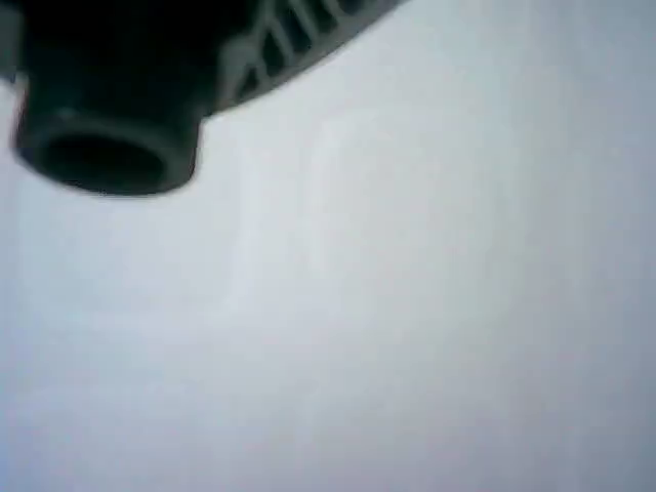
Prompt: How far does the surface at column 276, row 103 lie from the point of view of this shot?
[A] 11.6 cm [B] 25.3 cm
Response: [B]

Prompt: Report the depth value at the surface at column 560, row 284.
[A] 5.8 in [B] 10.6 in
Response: [B]

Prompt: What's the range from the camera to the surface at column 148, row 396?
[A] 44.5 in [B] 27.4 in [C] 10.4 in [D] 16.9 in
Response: [C]

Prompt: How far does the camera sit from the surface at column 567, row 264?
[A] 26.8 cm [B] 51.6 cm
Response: [A]

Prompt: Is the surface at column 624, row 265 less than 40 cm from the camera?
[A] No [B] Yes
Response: [B]

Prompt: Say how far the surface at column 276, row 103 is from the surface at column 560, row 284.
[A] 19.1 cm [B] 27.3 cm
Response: [A]

